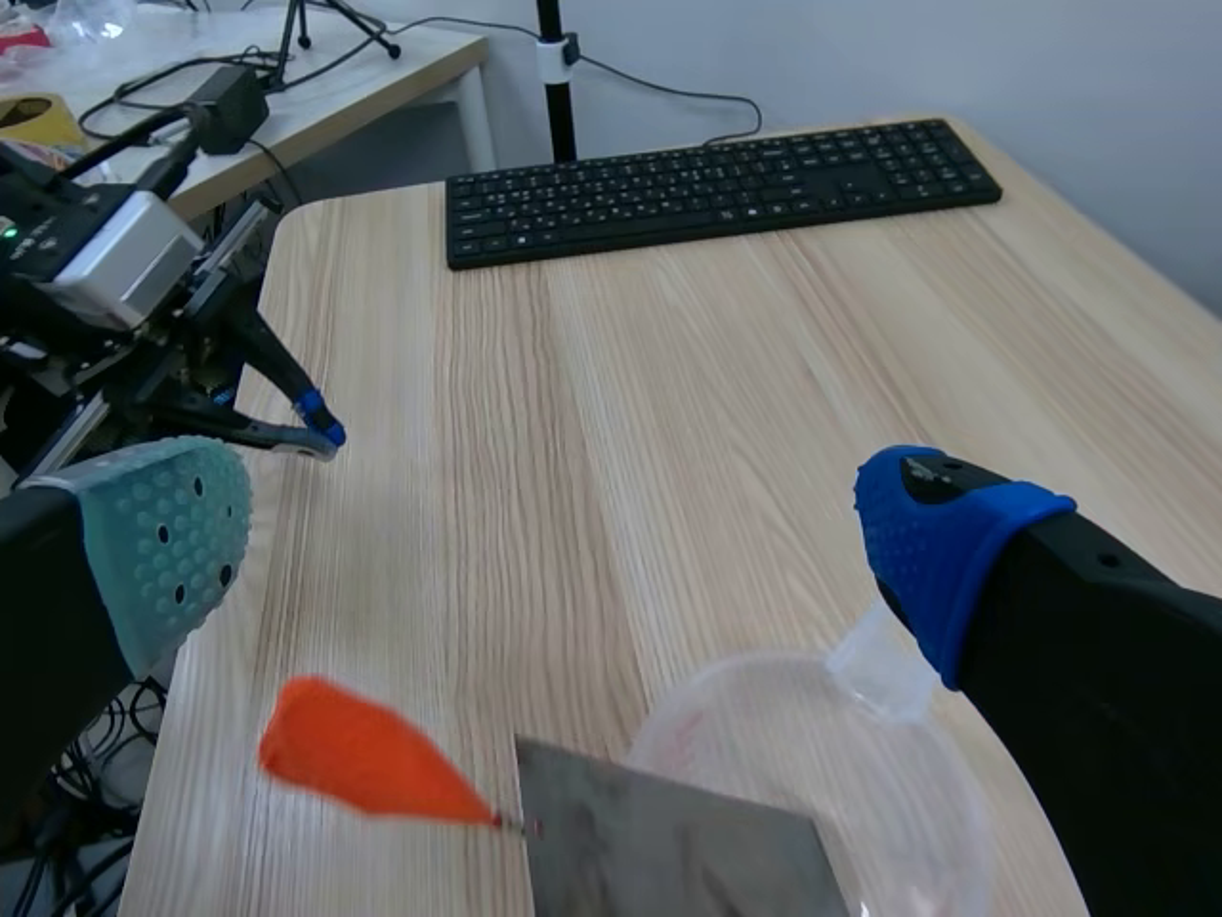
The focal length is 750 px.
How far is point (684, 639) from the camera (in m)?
0.326
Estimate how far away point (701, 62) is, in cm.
75.9
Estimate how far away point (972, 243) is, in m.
0.528
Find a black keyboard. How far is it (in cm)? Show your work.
Location: (863, 172)
Edge pixels: (447, 224), (973, 158)
Size in the image = √((973 − 447)² + (224 − 158)²) = 530 px
True size ≈ 41.2 cm
Depth = focal length × true size / size in the image = 750 × 41.2 / 530 = 58.3 cm
